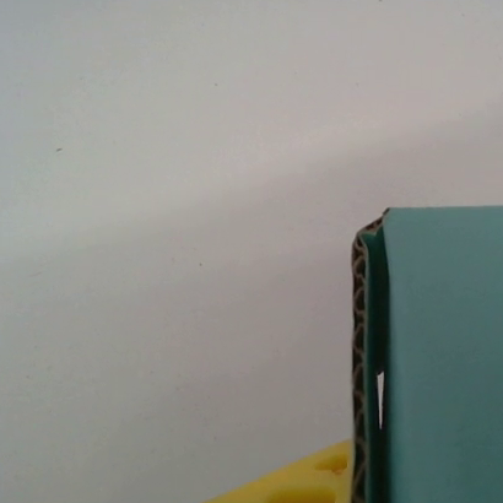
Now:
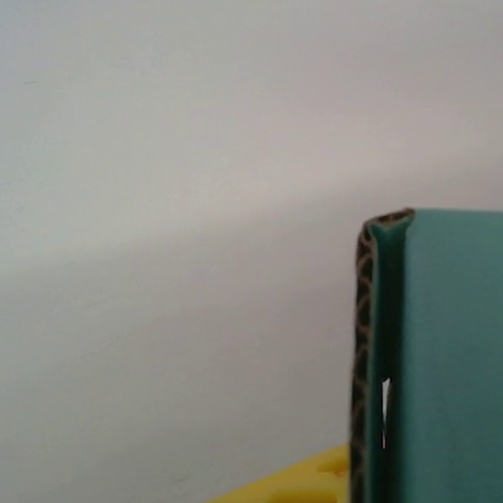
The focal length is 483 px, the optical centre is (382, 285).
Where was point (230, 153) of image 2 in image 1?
[274, 228]
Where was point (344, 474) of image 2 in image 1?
on the gripper
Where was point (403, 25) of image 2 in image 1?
[447, 64]
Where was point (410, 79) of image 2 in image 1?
[461, 130]
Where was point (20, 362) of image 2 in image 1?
[67, 494]
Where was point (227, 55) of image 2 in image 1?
[263, 108]
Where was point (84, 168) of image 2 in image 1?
[120, 250]
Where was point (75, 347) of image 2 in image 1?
[125, 474]
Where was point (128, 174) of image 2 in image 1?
[167, 257]
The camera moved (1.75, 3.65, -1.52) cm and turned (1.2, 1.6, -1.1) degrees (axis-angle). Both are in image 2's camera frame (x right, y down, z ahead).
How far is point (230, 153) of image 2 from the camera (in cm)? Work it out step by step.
Same point in image 1: (274, 228)
Lens distortion: small
Without the rotation = (274, 228) rotated by (-1.2, -1.6, 1.1) degrees = (261, 236)
Shift in y = 236 - 153 = 83 px
Pixels from centre = 236 - 285 = -49 px
Depth = (focal length * move down - pixels from centre * move ahead) / shift = (483 * 3.65 - (-49) * (-1.52)) / 83 = (1762.95 - 74.48) / 83 = 1688.47 / 83 = 20.3 cm
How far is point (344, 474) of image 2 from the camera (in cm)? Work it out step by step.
Same point in image 1: it moves with the camera, so can't triangulate
Depth: about 7.6 cm
